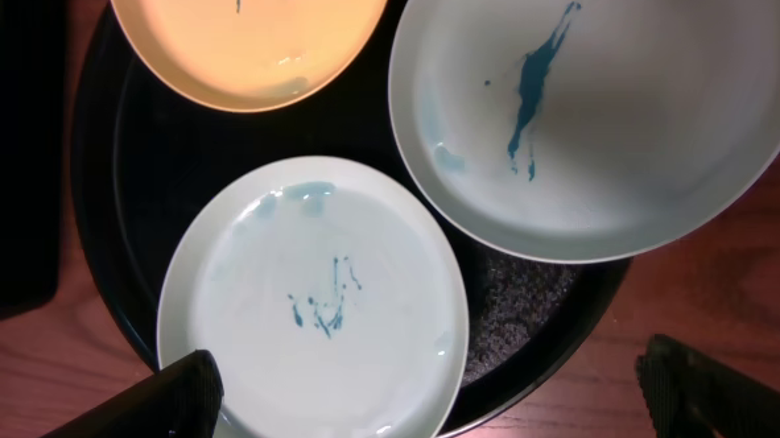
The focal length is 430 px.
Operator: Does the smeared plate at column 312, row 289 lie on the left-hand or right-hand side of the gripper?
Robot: Left.
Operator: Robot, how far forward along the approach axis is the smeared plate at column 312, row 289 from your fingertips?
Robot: About 5.5 inches.
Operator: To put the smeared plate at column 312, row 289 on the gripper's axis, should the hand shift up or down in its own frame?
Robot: Down.
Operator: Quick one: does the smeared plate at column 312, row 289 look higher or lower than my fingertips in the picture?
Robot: Higher.
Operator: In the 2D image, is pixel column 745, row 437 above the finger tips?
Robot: No.
